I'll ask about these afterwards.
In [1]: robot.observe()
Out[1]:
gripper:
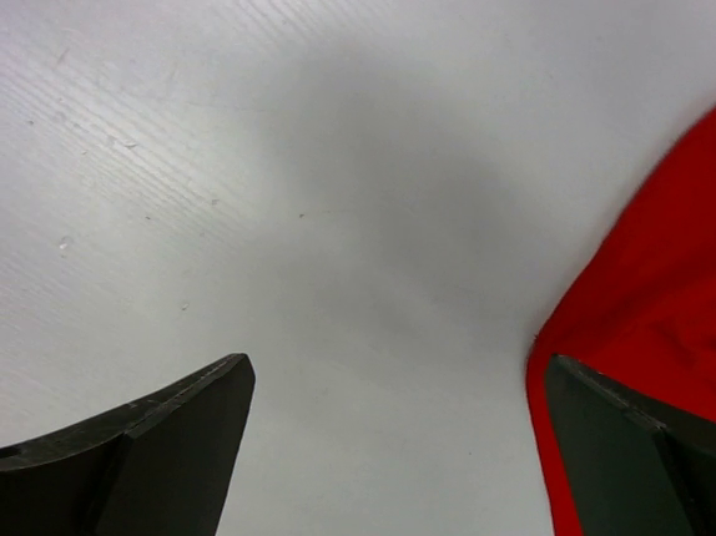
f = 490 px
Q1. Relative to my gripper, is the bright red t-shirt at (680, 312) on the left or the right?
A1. Relative to the gripper, the bright red t-shirt at (680, 312) is on the right.

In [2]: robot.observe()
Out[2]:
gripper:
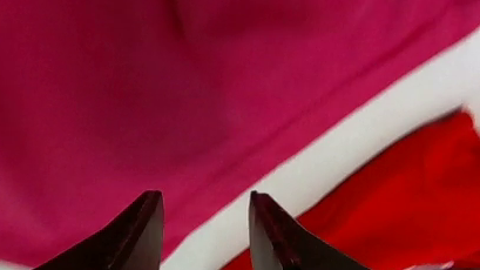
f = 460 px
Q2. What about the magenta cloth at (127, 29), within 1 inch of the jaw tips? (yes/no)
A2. no

